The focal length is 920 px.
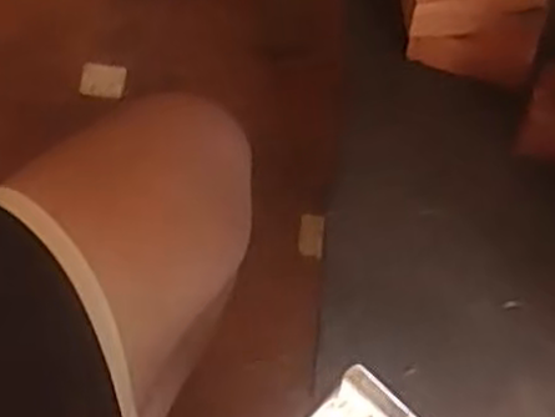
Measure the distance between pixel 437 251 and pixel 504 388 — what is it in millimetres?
65

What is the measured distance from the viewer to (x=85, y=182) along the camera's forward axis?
626mm

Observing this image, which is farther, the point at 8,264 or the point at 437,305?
the point at 8,264

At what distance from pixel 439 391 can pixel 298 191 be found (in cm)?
98.3

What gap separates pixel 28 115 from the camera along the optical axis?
4.643 ft

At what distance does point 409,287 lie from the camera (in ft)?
1.359

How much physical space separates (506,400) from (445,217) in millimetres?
83

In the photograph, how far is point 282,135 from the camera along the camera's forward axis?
1.397 m

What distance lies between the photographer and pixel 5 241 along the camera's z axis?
63.2cm

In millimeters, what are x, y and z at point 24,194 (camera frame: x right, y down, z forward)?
(-176, -10, 626)

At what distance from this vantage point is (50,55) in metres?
1.451

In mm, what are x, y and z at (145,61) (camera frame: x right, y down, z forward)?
(-212, -235, 1449)

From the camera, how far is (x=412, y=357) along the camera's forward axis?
15.86 inches

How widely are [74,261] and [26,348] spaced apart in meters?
0.093

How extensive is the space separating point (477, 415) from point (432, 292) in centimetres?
5.4

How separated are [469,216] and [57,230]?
0.296 m

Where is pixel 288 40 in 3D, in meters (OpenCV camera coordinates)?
(0.017, -0.261, 1.417)

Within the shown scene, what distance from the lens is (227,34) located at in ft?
4.724

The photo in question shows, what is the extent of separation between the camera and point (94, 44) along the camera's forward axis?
1.471 meters
